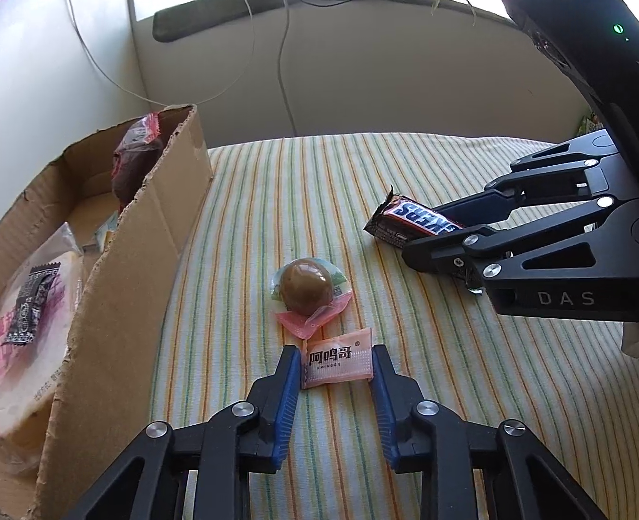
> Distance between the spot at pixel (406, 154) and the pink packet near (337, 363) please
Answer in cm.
19.3 cm
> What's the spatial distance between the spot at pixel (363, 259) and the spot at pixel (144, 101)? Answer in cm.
59.0 cm
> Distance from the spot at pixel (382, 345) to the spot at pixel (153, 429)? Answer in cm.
9.0 cm
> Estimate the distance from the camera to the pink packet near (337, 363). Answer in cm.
11.3 cm
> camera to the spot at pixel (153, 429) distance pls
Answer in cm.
6.3 cm
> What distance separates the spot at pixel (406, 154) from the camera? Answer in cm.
23.4 cm
